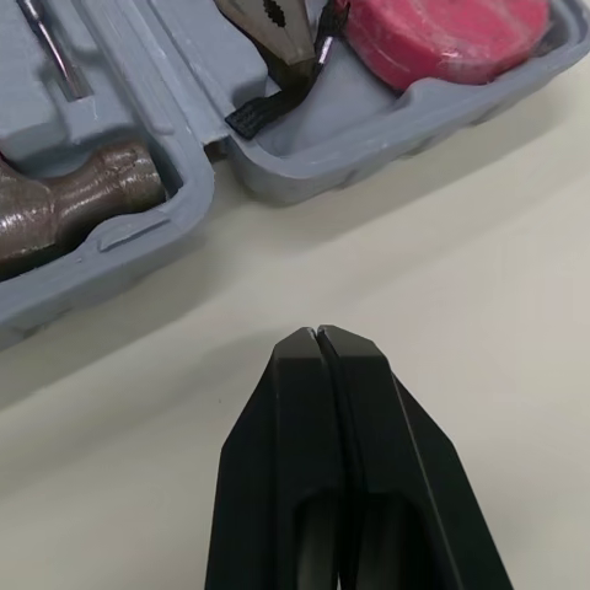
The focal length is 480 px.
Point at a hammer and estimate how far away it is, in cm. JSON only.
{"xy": [0, 224], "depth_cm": 9.8}
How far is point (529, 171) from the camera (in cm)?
15.0
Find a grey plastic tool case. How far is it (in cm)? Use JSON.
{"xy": [166, 66], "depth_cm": 11.4}
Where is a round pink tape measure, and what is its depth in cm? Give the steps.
Location: (465, 42)
Edge pixels: (352, 45), (536, 45)
Size in the image = 536 − 352 = 184 px
Physical size ≈ 5.0 cm
Depth = focal length × physical size ÷ size in the image = 480 × 5.0 ÷ 184 = 13.0 cm
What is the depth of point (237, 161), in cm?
11.7
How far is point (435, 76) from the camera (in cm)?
12.9
